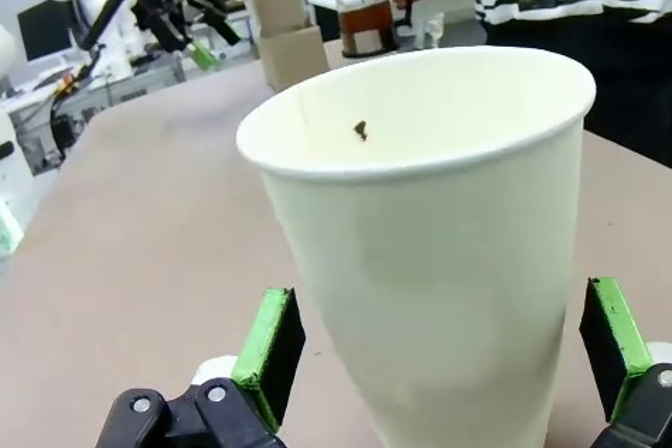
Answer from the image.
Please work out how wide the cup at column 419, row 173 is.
70 mm
